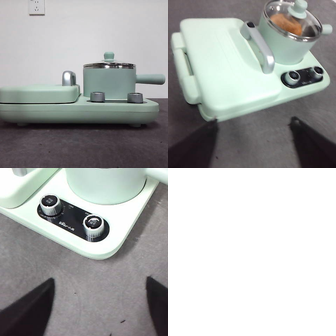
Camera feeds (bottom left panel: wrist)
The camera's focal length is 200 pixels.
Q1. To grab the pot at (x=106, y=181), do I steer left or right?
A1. Pretty sure it's right.

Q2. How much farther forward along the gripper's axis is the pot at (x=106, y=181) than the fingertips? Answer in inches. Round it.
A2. 8 in in the pointing direction.

